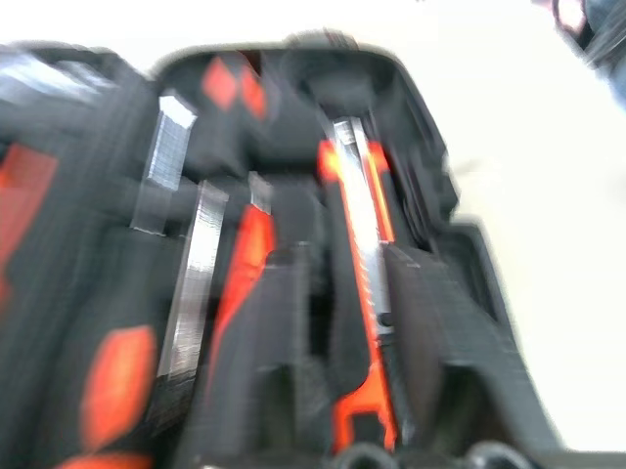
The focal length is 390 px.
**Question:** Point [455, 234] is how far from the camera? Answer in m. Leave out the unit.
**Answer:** 0.134

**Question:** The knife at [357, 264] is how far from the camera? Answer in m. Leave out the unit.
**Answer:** 0.123

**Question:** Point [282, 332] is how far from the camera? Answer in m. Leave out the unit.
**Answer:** 0.066

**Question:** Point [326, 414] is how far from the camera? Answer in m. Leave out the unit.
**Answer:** 0.100

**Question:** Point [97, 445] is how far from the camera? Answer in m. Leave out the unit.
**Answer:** 0.096

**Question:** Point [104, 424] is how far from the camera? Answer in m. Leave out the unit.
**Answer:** 0.098

